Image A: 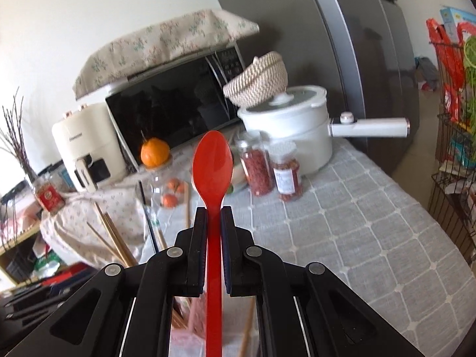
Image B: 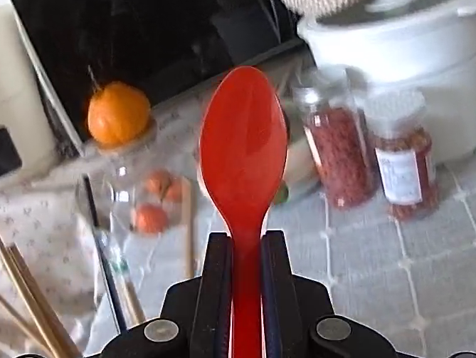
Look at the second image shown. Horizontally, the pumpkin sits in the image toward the left.
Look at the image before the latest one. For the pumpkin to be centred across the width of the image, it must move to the right.
